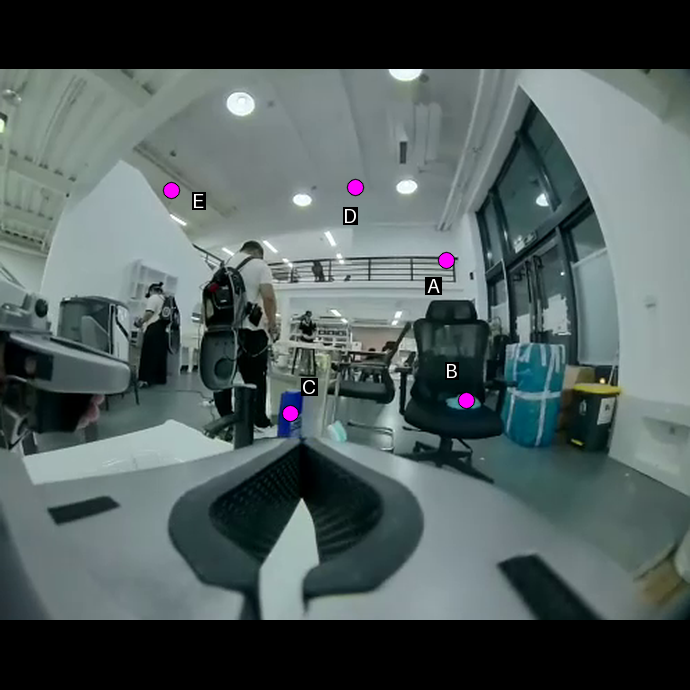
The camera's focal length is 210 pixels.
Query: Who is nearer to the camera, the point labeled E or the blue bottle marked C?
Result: the blue bottle marked C
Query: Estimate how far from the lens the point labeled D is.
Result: 4.96 meters
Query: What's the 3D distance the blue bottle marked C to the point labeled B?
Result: 1.13 meters
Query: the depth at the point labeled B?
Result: 1.13 meters
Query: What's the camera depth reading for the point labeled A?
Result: 5.52 meters
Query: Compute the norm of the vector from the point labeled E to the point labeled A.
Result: 8.64 meters
